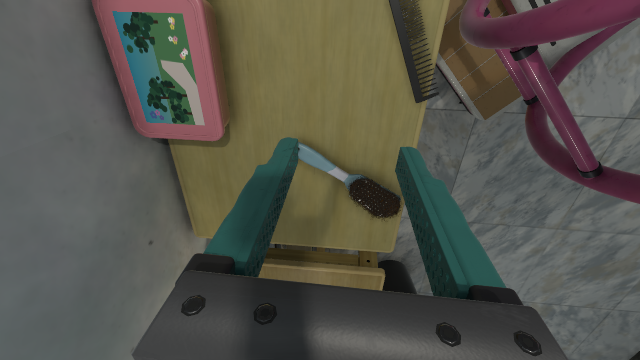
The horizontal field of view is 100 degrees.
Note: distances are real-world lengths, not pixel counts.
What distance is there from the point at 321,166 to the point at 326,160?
1.4 centimetres

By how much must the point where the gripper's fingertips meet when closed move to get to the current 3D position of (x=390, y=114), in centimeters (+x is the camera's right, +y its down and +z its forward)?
(9.7, -9.0, 26.9)

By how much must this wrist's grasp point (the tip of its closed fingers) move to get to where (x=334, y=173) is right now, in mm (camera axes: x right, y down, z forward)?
(9, 4, 318)

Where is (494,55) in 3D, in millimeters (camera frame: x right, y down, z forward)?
(572, -408, 885)

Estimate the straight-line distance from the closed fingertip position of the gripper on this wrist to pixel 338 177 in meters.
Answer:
0.322

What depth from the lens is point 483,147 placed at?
1.241m

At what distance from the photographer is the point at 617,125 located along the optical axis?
1.142 m

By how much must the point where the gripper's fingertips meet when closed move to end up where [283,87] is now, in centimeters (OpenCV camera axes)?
(-7.5, -13.1, 26.2)

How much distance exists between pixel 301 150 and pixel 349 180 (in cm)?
10.3

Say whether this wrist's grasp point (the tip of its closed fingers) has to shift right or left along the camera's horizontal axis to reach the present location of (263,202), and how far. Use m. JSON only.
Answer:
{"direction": "left", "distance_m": 0.039}

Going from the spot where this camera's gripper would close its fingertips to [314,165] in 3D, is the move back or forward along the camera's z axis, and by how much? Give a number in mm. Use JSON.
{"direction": "forward", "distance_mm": 313}

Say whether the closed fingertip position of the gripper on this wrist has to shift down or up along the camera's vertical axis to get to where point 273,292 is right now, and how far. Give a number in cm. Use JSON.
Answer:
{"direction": "down", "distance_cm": 4.1}

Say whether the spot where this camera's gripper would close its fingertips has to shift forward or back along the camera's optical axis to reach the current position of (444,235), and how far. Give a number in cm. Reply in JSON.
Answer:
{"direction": "back", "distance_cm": 7.2}

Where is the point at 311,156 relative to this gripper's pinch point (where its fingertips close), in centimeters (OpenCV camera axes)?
(-3.2, -2.5, 30.4)

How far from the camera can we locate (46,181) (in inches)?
12.00

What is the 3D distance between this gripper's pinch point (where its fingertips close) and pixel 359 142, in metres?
0.306

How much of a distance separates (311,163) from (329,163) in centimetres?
3.2

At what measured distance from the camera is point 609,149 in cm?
119.6

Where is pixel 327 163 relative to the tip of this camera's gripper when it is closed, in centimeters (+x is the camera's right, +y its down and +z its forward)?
(-0.4, -1.3, 31.0)

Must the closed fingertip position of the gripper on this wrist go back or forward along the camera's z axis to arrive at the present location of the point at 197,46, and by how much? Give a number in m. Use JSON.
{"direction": "forward", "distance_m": 0.185}
